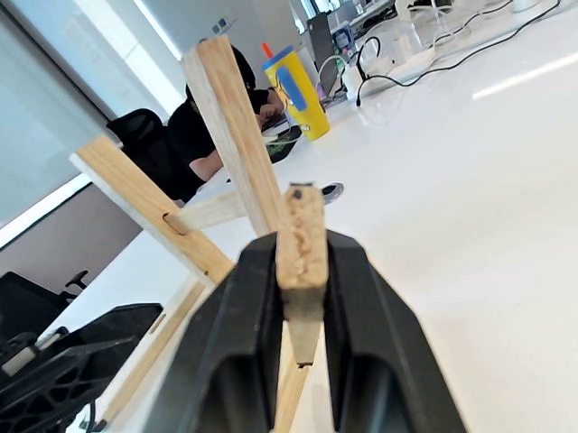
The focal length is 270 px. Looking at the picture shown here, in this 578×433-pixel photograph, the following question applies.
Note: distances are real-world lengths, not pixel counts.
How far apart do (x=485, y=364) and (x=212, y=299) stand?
186 mm

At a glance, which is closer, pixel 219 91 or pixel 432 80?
pixel 219 91

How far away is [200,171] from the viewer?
1.096 metres

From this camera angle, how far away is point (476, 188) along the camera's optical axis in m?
0.279

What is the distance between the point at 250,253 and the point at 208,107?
0.128m

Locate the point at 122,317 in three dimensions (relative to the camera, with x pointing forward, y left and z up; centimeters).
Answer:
(18.8, 11.7, -6.1)

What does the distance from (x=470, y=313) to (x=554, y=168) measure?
167 millimetres

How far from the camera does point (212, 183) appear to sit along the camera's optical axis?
36.38 inches

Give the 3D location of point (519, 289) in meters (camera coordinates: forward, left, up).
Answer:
(0.190, -0.157, -0.042)

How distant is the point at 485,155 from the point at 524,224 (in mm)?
119

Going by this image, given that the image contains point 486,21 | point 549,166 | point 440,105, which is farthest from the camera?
point 486,21

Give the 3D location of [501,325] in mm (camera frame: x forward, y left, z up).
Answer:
(181, -138, -64)

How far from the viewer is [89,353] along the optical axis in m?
0.132

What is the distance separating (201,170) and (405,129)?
0.841m

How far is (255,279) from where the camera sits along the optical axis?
0.224ft

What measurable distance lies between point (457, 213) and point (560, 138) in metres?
0.127

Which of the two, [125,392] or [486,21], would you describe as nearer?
[125,392]

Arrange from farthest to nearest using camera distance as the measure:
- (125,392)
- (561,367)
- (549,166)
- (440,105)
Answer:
(440,105) > (125,392) > (549,166) > (561,367)

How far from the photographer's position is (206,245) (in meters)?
0.308

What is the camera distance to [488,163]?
0.297 m

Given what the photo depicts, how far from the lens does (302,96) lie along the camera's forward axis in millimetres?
636

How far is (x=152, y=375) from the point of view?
0.339 meters

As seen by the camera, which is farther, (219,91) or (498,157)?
(498,157)
